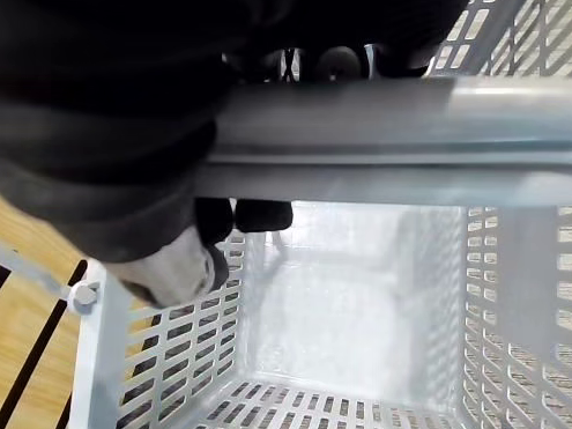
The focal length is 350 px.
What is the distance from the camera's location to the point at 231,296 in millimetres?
344

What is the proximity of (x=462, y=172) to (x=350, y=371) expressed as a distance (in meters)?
0.31

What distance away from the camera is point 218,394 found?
0.31 metres

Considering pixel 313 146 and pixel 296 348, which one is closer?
pixel 313 146

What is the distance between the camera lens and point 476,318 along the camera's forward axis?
280 millimetres

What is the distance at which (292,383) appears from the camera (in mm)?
343

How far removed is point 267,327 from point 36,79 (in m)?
0.34

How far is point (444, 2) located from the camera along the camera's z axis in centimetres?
6.5

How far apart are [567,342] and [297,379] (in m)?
0.24

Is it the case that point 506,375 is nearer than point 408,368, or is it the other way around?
point 506,375

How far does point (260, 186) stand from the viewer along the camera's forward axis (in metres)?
0.08

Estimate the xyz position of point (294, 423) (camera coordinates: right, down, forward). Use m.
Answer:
(0.006, 0.166, 0.281)

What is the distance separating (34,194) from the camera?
0.170 feet

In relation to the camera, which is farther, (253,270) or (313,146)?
(253,270)

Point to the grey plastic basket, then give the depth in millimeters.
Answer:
[170,370], 254 millimeters

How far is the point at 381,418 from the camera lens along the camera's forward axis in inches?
11.69

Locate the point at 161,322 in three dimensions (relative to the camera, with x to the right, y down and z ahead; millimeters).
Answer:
(-87, 75, 240)

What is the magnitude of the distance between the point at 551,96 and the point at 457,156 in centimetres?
1.6
